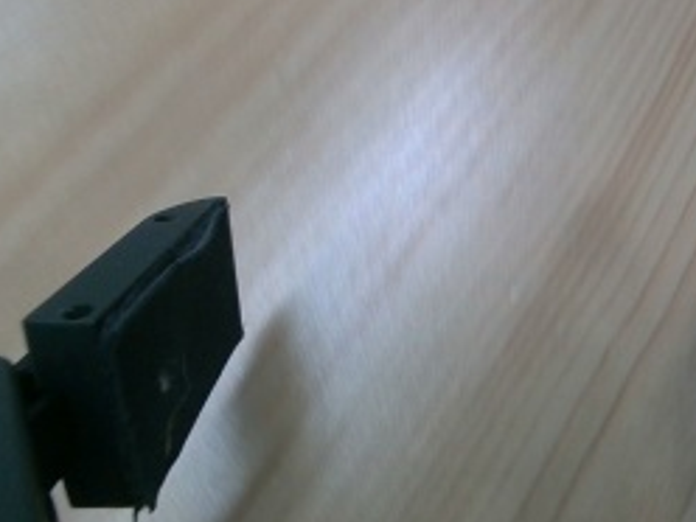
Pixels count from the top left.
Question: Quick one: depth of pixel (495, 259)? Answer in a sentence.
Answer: The depth of pixel (495, 259) is 12.3 cm.

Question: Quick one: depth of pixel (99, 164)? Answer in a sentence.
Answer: The depth of pixel (99, 164) is 13.9 cm.

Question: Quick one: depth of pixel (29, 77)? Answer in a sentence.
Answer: The depth of pixel (29, 77) is 14.8 cm.

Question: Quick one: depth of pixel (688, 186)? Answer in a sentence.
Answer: The depth of pixel (688, 186) is 12.4 cm.

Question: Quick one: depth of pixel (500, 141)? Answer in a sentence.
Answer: The depth of pixel (500, 141) is 13.2 cm.

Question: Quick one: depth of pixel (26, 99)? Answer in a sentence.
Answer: The depth of pixel (26, 99) is 14.6 cm.

